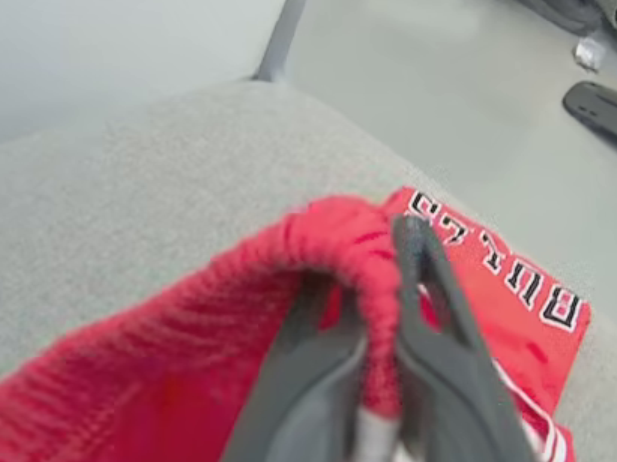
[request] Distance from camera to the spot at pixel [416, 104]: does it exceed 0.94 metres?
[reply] yep
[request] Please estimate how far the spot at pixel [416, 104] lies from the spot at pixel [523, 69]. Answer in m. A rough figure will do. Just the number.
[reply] 0.6
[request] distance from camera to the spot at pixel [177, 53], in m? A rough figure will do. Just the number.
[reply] 1.0
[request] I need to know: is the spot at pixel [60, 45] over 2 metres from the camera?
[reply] nope
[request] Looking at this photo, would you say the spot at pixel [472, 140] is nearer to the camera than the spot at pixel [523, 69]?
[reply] yep
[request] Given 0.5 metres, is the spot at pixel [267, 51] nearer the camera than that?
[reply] nope
